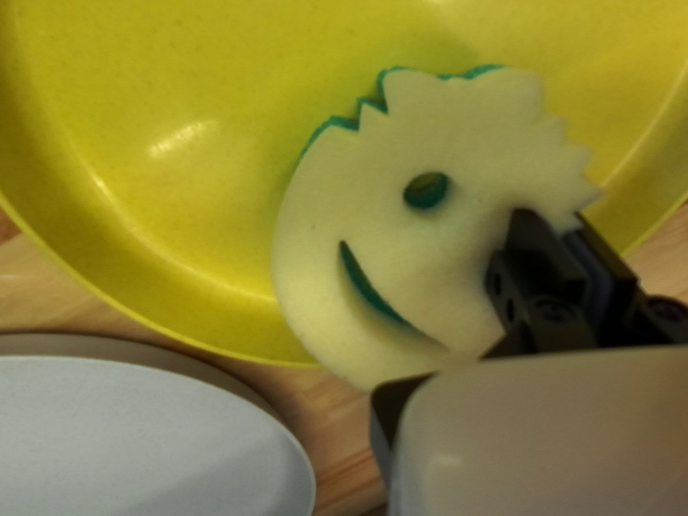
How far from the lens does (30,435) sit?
226 millimetres

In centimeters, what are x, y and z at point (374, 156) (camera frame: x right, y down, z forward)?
(0.9, -2.9, 14.3)

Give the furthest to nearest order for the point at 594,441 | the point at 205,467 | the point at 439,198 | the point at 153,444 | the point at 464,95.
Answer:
the point at 205,467 → the point at 153,444 → the point at 439,198 → the point at 464,95 → the point at 594,441

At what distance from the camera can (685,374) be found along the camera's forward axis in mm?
76

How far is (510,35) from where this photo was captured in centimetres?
16.4

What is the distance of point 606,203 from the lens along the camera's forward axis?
0.695 ft

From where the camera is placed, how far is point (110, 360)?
183 mm

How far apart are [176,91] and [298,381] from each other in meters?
0.152

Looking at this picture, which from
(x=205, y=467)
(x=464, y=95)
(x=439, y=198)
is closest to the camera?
(x=464, y=95)

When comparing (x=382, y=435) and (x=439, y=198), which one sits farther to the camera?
(x=439, y=198)

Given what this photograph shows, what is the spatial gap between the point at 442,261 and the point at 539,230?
0.030m

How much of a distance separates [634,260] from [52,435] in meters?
0.287

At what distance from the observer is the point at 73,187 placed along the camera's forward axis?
0.519ft

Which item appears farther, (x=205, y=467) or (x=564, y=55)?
(x=205, y=467)

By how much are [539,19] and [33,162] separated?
0.529 feet

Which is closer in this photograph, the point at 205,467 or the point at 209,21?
the point at 209,21

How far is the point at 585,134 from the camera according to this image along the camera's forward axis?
7.64 inches

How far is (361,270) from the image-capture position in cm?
15.8

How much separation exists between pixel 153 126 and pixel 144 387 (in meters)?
0.122

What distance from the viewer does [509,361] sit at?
0.260 ft

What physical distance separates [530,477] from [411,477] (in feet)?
0.049

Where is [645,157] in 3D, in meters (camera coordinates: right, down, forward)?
(0.120, -0.040, 0.202)

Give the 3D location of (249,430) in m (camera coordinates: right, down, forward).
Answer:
(-0.048, 0.088, 0.259)
